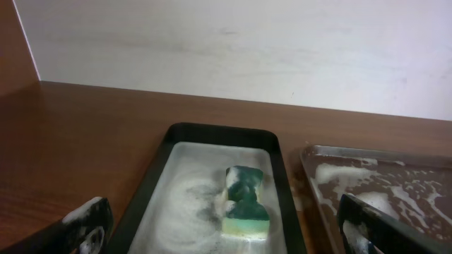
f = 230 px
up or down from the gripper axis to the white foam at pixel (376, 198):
down
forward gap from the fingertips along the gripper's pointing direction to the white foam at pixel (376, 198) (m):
0.188
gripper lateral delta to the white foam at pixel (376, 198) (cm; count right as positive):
22.4
